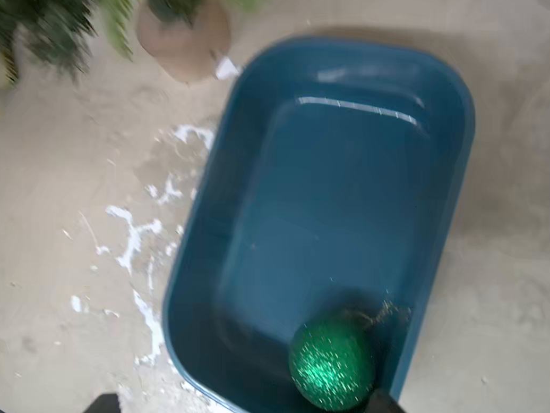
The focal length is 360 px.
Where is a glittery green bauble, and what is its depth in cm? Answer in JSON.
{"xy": [329, 351], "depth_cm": 22.9}
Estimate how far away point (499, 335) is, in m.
0.243
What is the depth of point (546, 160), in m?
0.250
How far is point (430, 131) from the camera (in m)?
0.271
